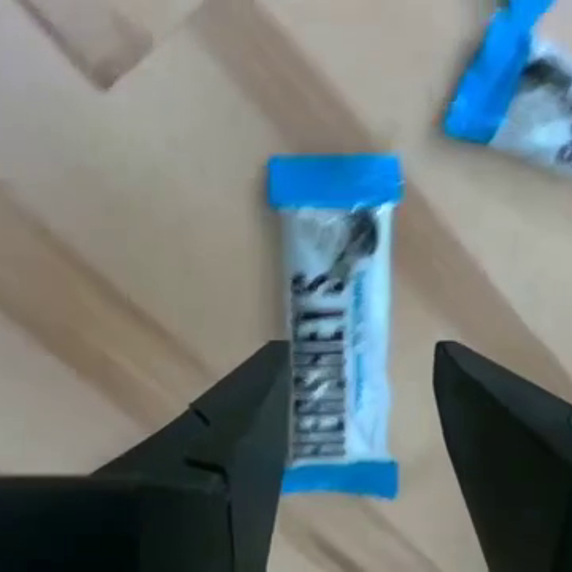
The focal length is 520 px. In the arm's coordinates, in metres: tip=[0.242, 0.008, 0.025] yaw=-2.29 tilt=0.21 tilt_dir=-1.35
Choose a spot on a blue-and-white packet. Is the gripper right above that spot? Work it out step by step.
Blue-and-white packet: pixel (334, 324)
Spot straight below the gripper: (358, 337)
Offset right in the image ≈ -0.007 m
Offset up in the image ≈ 0.003 m
Image right, in the arm's axes = (cos(yaw), sin(yaw)) = (cos(-2.29), sin(-2.29)) = (-0.659, -0.752)
Image up, in the arm's axes = (-sin(yaw), cos(yaw)) = (0.752, -0.659)
Move = offset right × image right + offset up × image up = -0.007 × (-0.659, -0.752) + 0.003 × (0.752, -0.659) = (0.007, 0.003) m
New position = tip + move = (0.242, 0.008) + (0.007, 0.003) = (0.249, 0.011) m
Length of the move = √(0.007² + 0.003²) = 0.008 m
Lined up (within 0.02 m)? 0.008 < 0.02, so yes
